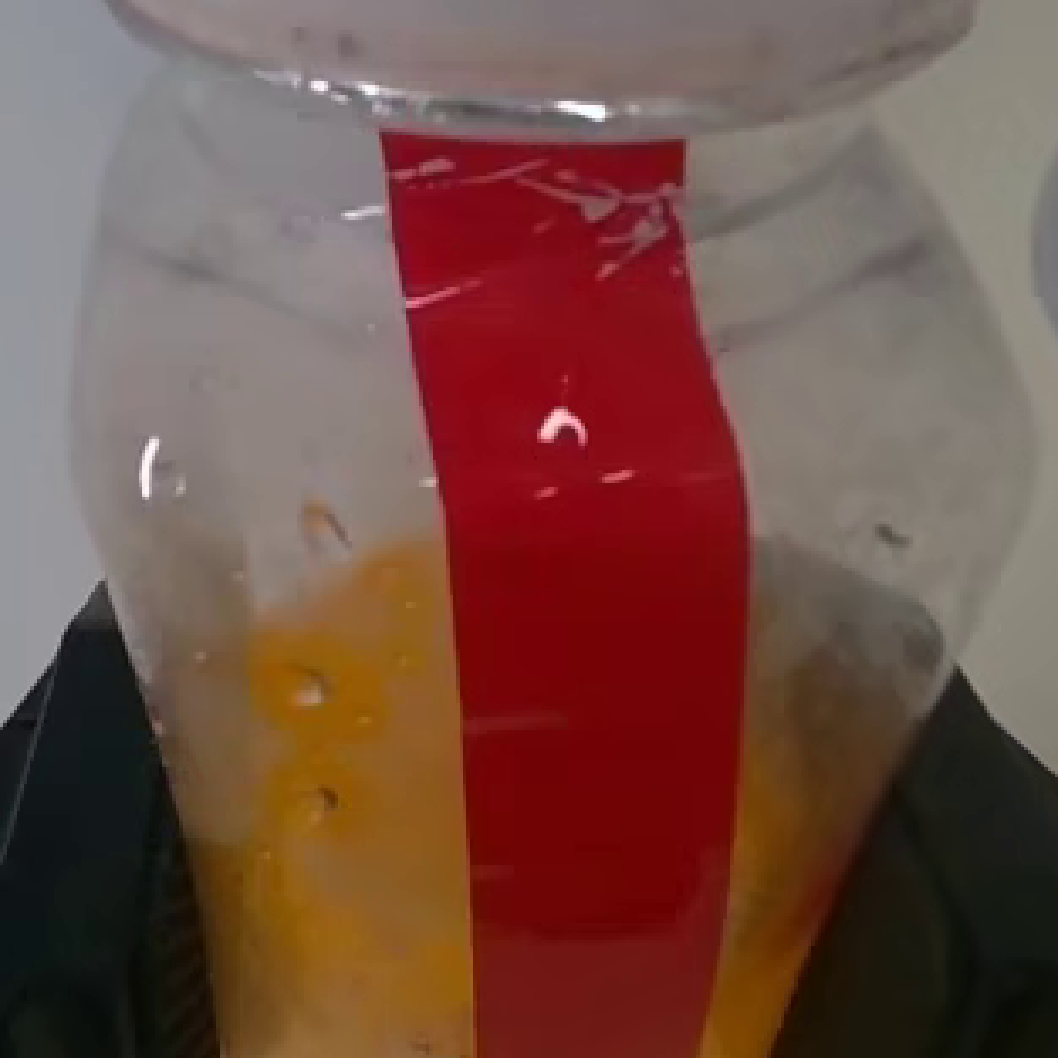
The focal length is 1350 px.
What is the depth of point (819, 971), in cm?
6.9
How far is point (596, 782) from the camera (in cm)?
6.3
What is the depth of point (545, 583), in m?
0.07
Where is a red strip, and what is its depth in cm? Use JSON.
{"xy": [572, 738], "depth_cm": 6.3}
